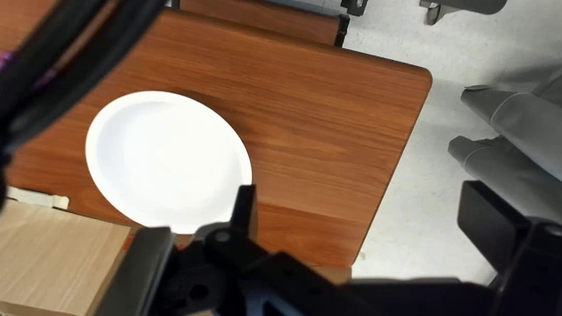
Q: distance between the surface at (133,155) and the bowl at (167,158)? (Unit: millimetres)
43 millimeters

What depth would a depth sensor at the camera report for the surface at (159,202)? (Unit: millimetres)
539 millimeters

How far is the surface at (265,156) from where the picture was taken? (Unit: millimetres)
535 millimeters

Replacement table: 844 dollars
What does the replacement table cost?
844 dollars

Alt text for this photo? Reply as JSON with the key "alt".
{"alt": "A round white dish on a reddish-brown table, seen from above past a dark gripper"}

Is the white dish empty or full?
Empty

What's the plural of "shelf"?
Shelves

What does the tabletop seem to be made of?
It seems to be made of wood or a wood-look laminate.

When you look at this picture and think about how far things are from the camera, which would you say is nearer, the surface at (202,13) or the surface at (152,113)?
the surface at (152,113)

